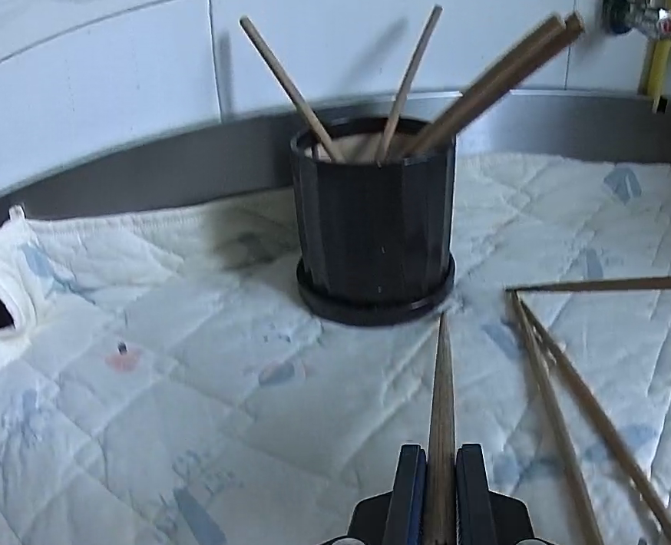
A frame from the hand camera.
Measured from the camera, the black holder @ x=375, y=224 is 10.8 in away.
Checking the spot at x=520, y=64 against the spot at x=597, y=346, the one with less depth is the spot at x=520, y=64.
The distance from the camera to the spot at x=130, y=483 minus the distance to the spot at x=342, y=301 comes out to -3.4 in.
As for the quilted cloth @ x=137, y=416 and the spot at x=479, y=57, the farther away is the spot at x=479, y=57.
